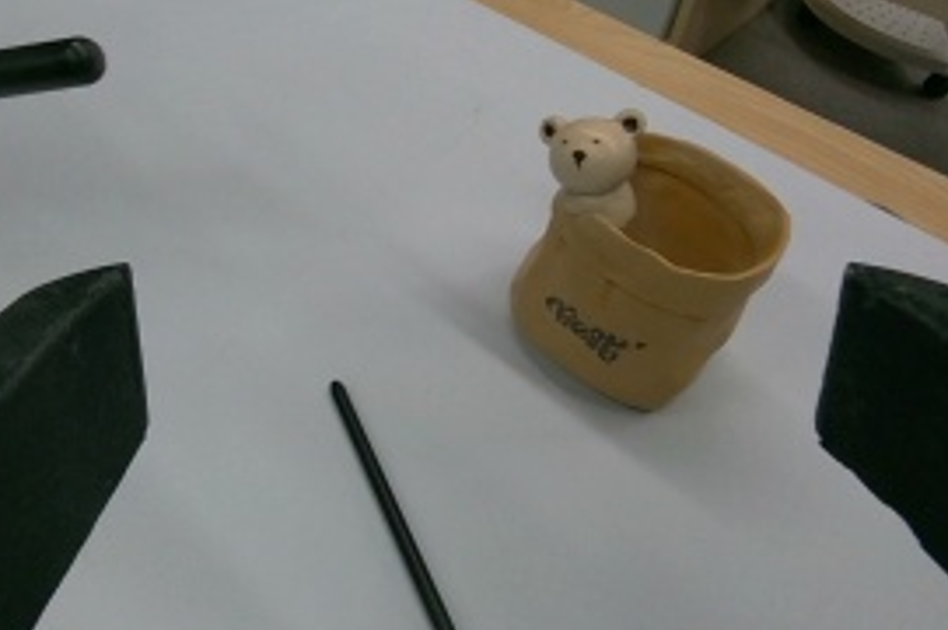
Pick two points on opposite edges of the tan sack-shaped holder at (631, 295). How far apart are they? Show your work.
True span ~ 9.5 cm
Edge pixels: (572, 374), (716, 158)
Span in pixels = sqrt((716 - 572)**2 + (374 - 158)**2) = 260 px
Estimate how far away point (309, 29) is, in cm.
46.7
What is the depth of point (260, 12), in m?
0.476
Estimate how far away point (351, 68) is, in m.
0.440
